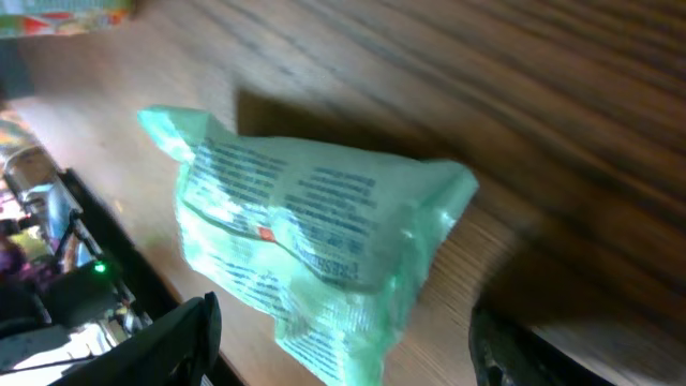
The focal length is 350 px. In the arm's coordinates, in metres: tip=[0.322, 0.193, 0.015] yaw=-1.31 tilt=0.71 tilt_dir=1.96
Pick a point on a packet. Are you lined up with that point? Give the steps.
Packet: at (317, 220)
Where the gripper would land, going straight down: (339, 319)
Gap right in the image ~ -0.010 m
Gap up in the image ~ 0.027 m
Image right, in the arm's axes = (cos(yaw), sin(yaw)) = (cos(-1.31), sin(-1.31)) = (0.258, -0.966)
Image up, in the arm's axes = (-sin(yaw), cos(yaw)) = (0.966, 0.258)
Move = gap right * image right + gap up * image up = -0.010 * (0.258, -0.966) + 0.027 * (0.966, 0.258) = (0.024, 0.017) m
Target = tip + move = (0.322, 0.193) + (0.024, 0.017) = (0.346, 0.210) m
Length of the move = sqrt(0.024**2 + 0.017**2) = 0.029 m
Lined up (within 0.02 m)? 0.029 >= 0.02, so no
